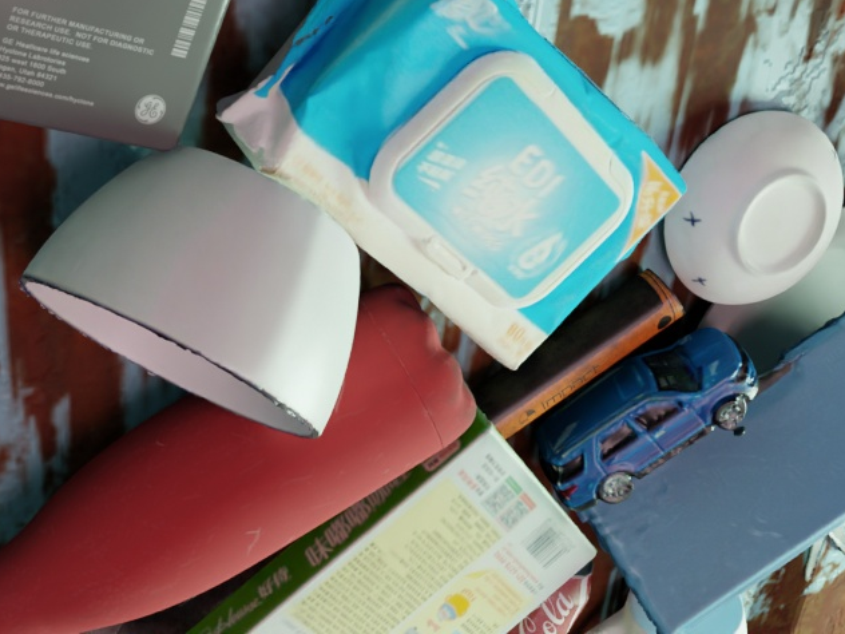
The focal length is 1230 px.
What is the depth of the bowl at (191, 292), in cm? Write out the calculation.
Endpoints: (37, 251), (334, 409)
True size ≈ 11.9 cm
Size in pixels = √((334 - 37)² + (409 - 251)²) = 336 px
Distance from the camera = focal length × true size / size in pixels = 1230 × 11.9 / 336 = 43.6 cm
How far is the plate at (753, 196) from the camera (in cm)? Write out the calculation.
Endpoints: (753, 113), (753, 303)
True size ≈ 9.4 cm
Size in pixels = 303 - 113 = 190 px
Distance from the camera = focal length × true size / size in pixels = 1230 × 9.4 / 190 = 60.9 cm
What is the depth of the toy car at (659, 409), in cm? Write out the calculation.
Endpoints: (547, 476), (747, 355)
True size ≈ 11.8 cm
Size in pixels = √((747 - 547)² + (476 - 355)²) = 234 px
Distance from the camera = focal length × true size / size in pixels = 1230 × 11.8 / 234 = 62.0 cm
